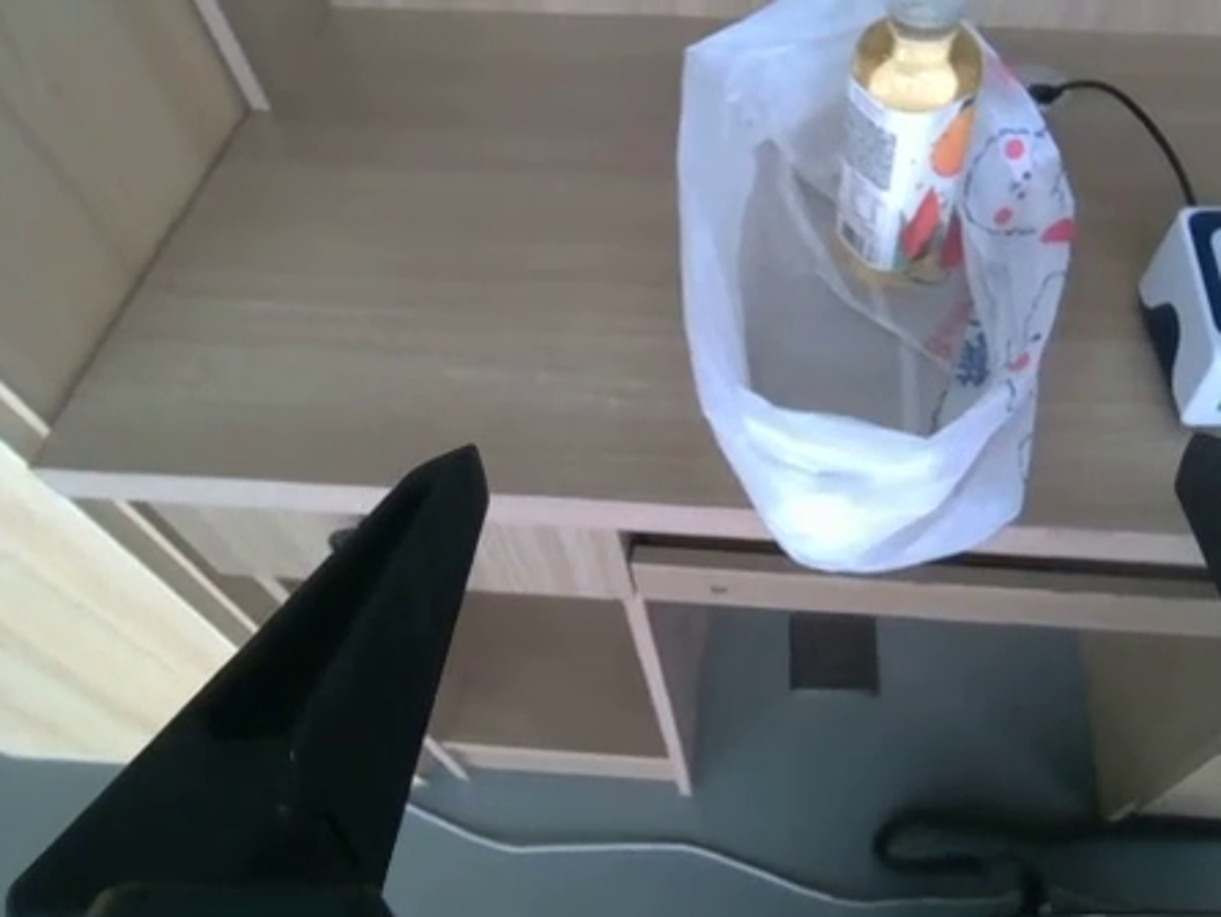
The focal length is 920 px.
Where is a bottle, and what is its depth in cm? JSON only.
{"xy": [918, 53], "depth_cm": 45.1}
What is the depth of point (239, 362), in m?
0.53
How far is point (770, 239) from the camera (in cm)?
57.0
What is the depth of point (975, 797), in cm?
108.8
